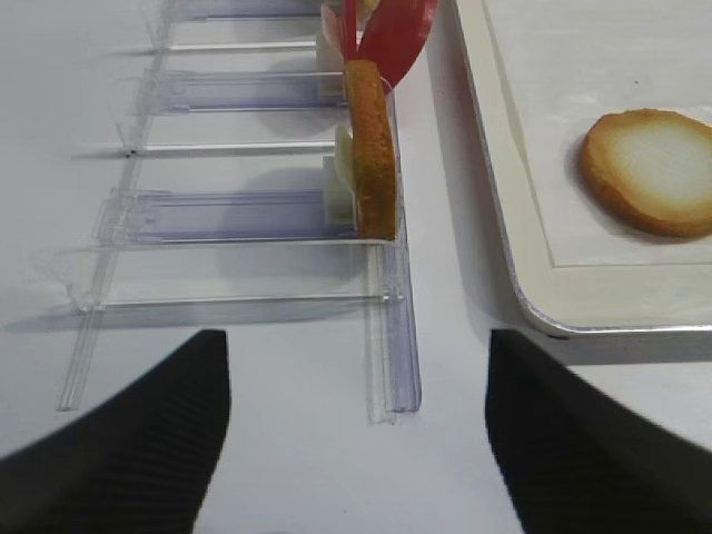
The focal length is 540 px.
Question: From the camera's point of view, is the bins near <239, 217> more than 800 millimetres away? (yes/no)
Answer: No.

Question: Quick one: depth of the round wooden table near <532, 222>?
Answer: Can't see any round wooden table.

